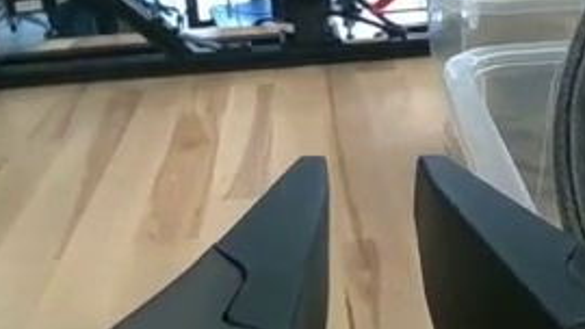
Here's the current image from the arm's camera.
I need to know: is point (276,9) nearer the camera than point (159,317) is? nope
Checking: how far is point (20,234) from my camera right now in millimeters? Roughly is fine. 492
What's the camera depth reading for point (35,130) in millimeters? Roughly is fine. 655
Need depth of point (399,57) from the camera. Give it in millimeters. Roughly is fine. 754
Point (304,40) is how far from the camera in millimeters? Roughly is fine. 761
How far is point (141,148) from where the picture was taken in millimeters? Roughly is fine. 601
